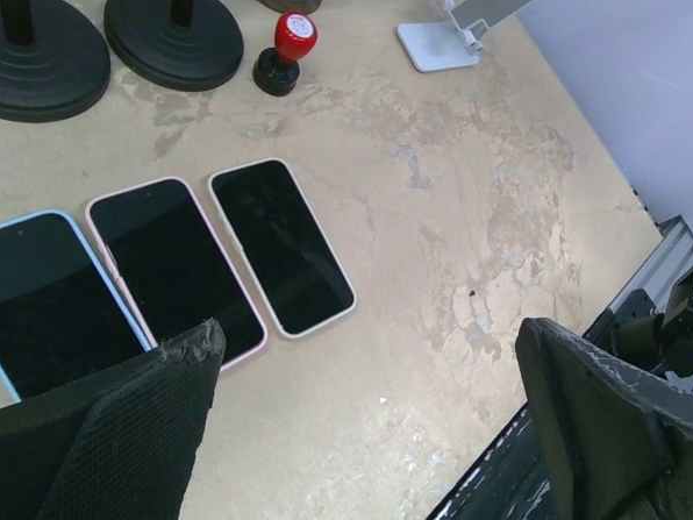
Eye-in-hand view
### On which side should I place a label so it stays clear of the pink-cased phone seen at (x=92, y=226), right or left?
Right.

### Is a small leftward camera yaw a good way to centre the phone stand seen at (x=13, y=49)?
Yes.

